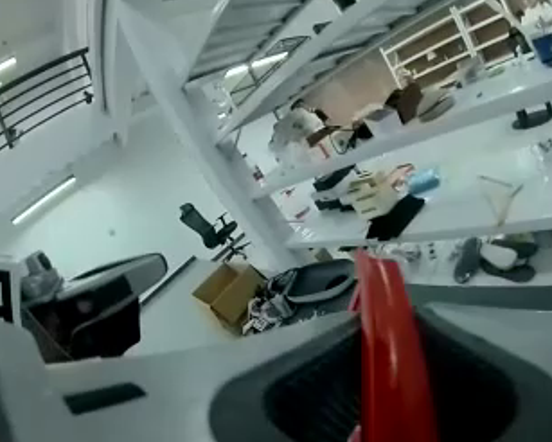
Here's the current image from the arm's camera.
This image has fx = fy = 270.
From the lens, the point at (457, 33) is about 3.69 m away.
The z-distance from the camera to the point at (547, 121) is 1.77 m.
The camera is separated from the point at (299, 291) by 1.75 m.
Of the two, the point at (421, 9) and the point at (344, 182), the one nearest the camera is the point at (421, 9).
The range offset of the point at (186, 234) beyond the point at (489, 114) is 5.01 m.
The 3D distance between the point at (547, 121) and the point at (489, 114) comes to 2.72 m.
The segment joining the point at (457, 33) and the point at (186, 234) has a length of 6.66 m.
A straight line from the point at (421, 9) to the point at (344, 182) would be 1.17 m long.
